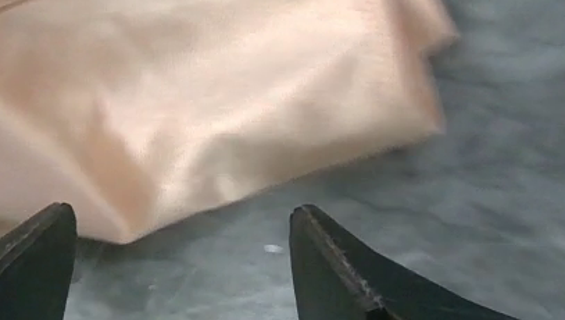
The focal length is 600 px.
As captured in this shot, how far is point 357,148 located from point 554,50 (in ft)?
0.193

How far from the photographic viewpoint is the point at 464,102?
0.179 m

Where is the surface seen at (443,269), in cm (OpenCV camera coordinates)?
(4.5, 3.1, 18.1)

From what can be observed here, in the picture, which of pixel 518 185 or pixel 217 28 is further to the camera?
pixel 217 28

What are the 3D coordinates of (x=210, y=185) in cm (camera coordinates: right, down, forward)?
(-2.4, 0.8, 19.6)

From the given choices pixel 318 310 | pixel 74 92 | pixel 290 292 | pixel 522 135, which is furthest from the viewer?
pixel 74 92

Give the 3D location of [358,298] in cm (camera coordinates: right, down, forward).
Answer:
(1.0, 1.9, 8.8)

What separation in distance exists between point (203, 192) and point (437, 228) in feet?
0.239

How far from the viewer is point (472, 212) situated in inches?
7.01

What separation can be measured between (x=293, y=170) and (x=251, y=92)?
27mm

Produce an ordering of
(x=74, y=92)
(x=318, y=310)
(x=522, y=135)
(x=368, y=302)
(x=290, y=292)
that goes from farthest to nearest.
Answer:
(x=74, y=92) > (x=290, y=292) > (x=522, y=135) > (x=318, y=310) > (x=368, y=302)

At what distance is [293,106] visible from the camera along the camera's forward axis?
0.178m

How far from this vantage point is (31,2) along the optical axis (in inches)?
8.86

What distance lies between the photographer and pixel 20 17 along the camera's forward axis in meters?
0.228

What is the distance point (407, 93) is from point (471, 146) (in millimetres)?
29

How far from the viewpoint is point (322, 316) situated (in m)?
0.111

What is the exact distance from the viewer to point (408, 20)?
173mm

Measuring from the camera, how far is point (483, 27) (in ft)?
0.584

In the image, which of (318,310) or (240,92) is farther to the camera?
(240,92)

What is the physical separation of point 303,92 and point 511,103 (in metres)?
0.057

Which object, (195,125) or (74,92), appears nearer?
(195,125)

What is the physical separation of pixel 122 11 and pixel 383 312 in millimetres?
164

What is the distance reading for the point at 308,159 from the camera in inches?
7.11
